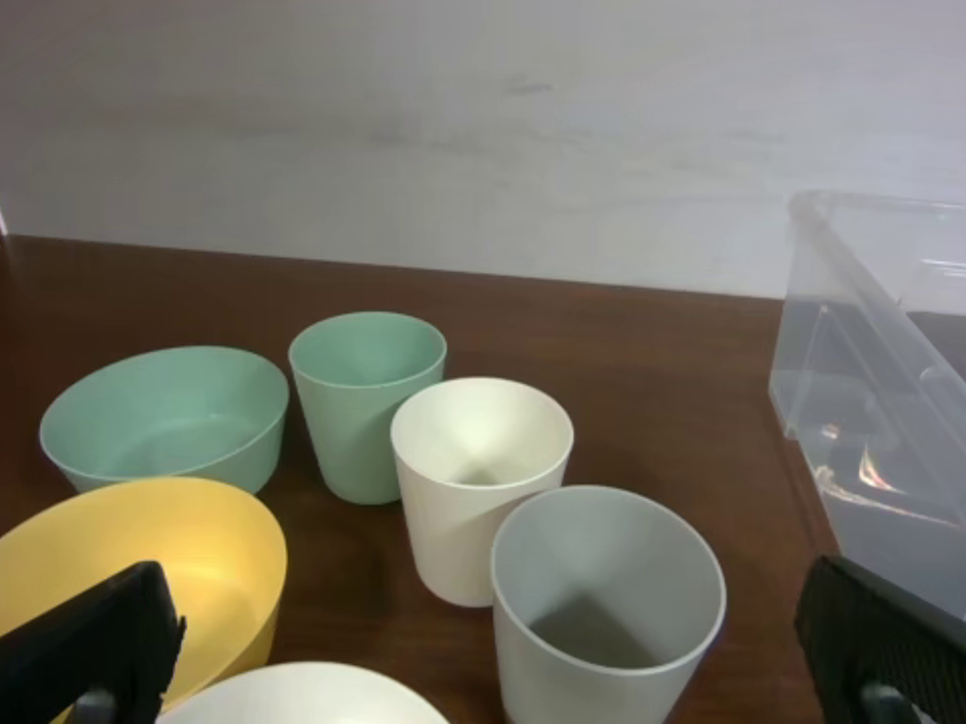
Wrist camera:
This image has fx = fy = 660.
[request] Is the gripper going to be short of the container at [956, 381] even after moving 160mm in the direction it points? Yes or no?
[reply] No.
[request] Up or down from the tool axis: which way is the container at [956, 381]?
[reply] down
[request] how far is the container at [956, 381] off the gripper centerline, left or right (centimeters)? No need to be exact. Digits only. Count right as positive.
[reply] 15
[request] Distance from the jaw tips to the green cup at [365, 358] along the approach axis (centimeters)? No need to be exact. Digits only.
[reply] 26
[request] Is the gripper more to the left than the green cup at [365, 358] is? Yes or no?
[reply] No.
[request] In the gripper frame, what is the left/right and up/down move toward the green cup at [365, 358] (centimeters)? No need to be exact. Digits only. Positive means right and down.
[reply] -7, 9
